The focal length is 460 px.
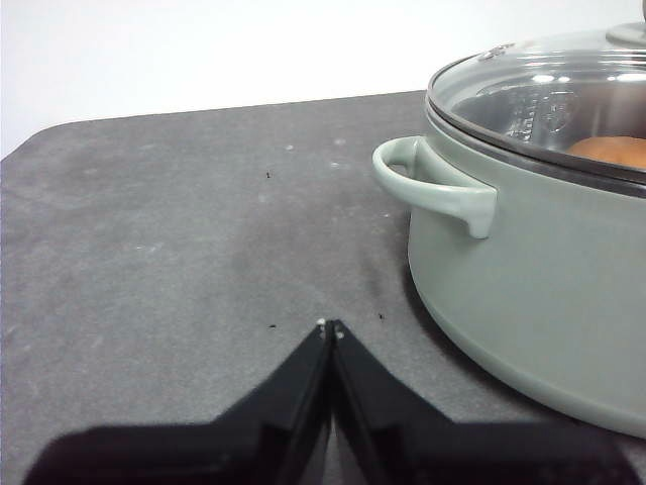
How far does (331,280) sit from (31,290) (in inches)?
9.12

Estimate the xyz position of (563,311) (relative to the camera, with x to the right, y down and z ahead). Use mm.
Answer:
(95, 28, 188)

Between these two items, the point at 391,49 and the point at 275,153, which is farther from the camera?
the point at 391,49

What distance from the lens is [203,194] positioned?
48.0 centimetres

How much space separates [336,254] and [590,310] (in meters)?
0.218

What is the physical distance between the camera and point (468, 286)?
224mm

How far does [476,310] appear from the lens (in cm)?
22.4

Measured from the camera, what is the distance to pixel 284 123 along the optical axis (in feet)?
2.144

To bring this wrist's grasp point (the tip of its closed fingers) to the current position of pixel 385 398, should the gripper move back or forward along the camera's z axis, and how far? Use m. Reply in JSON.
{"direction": "back", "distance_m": 0.046}

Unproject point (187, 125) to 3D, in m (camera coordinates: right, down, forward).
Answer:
(-0.209, -0.171, 0.670)

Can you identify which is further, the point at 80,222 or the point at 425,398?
the point at 80,222

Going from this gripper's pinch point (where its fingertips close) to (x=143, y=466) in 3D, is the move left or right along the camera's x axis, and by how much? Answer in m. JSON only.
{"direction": "left", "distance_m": 0.021}

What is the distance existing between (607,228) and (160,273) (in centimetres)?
31.0

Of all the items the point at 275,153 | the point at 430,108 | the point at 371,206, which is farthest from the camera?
the point at 275,153

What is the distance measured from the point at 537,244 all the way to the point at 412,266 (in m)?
0.114

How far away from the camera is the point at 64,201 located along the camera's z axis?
0.484 metres

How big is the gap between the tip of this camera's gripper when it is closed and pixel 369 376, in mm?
38

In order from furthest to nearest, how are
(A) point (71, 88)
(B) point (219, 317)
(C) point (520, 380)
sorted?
(A) point (71, 88), (B) point (219, 317), (C) point (520, 380)

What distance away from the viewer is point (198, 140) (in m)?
0.614

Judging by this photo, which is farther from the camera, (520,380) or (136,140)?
(136,140)

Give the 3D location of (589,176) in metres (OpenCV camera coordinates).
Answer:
(0.092, -0.024, 0.163)

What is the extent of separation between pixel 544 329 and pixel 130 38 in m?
0.694

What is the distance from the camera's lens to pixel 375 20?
27.29 inches

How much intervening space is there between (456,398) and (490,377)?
2.6 centimetres

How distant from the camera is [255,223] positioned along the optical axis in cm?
42.3

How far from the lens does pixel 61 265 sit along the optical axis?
0.383m

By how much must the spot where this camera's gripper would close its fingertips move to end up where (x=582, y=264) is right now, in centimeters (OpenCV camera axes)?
(9.6, -1.9, 4.2)
